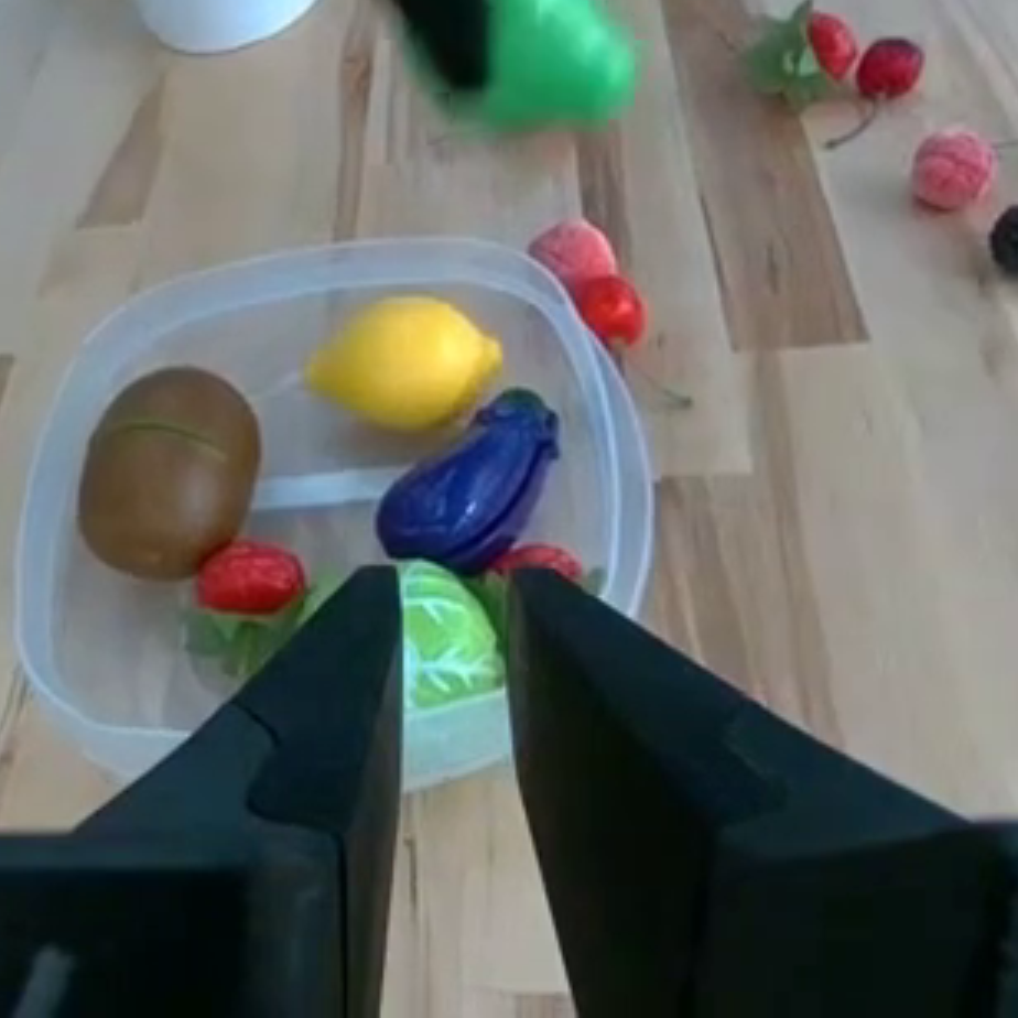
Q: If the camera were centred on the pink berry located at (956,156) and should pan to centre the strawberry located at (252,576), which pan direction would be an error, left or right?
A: right
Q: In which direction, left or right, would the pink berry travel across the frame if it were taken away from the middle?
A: right
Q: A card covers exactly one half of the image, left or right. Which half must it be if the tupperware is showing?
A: right
